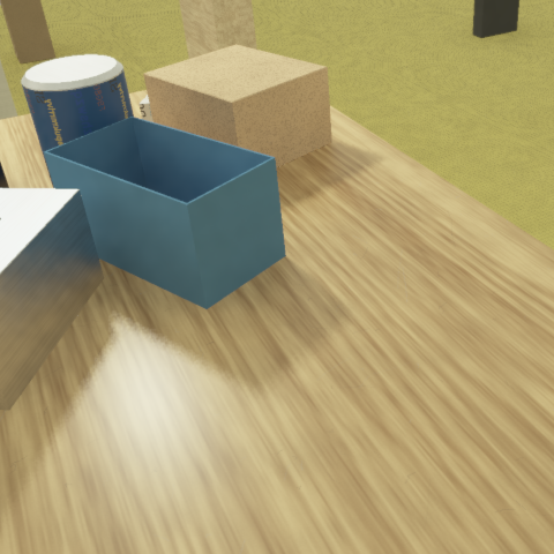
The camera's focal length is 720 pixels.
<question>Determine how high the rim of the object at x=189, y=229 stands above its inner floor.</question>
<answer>7 cm</answer>
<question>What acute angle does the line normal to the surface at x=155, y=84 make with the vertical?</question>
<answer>89 deg</answer>
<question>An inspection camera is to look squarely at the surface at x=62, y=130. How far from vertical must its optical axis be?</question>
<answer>90 deg</answer>
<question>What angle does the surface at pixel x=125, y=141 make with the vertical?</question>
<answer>0 deg</answer>
